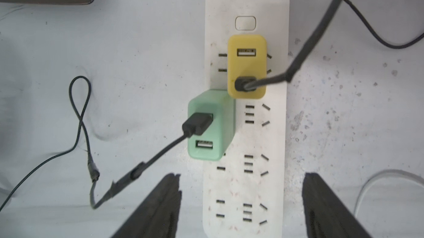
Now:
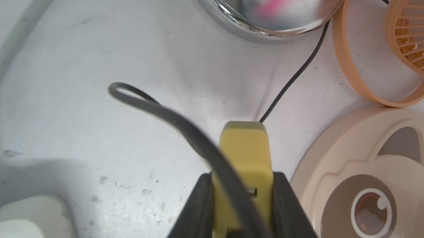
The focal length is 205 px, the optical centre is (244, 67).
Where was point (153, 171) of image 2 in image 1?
[334, 43]
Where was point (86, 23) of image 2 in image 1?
out of view
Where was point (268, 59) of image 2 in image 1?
out of view
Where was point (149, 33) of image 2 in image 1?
out of view
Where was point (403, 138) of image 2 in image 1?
out of view
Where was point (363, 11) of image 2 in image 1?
out of view
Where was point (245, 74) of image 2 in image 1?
out of view
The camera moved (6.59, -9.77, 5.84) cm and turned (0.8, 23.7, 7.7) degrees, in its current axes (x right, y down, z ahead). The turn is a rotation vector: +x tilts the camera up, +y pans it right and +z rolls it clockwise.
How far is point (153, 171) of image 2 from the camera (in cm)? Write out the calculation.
In image 1: (334, 43)
Lens distortion: small, but non-square pixels can throw off triangulation
Depth ≈ 15.5 cm
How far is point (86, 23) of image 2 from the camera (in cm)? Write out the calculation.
In image 1: out of view, so can't triangulate
Depth ≈ 14.3 cm
